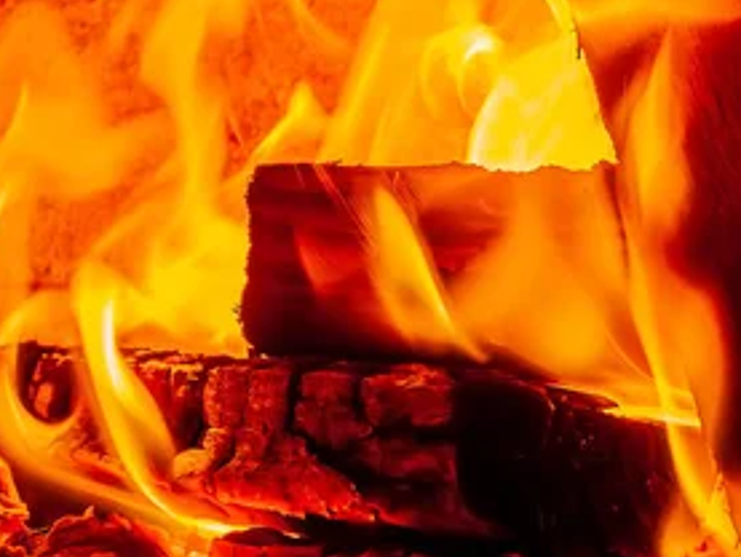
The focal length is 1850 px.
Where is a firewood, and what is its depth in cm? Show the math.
Pixel: (402, 448)
Edge pixels: (22, 389), (675, 491)
Size in pixels = sqrt((675 - 22)^2 + (491 - 389)^2) = 661 px
Real size ≈ 27.5 cm
Depth = focal length * real size / size in pixels = 1850 * 27.5 / 661 = 77.0 cm
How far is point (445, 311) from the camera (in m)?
0.802
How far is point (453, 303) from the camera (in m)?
0.806
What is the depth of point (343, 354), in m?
0.807
